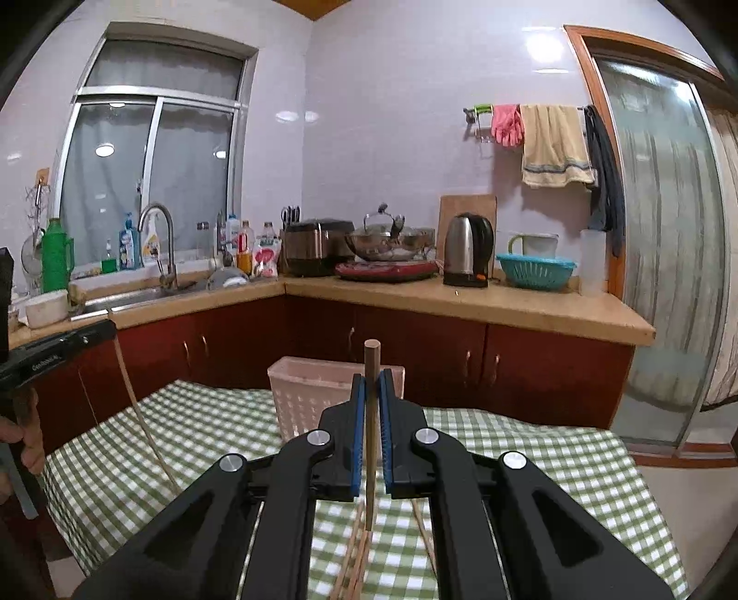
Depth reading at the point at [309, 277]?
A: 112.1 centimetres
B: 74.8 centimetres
A

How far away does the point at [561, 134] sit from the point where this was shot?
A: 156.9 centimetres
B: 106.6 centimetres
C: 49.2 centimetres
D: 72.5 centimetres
D

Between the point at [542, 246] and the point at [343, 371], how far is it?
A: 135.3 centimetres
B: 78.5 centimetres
B

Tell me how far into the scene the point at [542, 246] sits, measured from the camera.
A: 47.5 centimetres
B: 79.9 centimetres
B

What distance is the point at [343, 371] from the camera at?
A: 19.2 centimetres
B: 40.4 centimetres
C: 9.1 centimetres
B

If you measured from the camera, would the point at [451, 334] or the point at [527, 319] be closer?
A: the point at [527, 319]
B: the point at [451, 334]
A

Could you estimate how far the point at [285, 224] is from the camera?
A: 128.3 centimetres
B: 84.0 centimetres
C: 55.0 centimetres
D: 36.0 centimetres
A

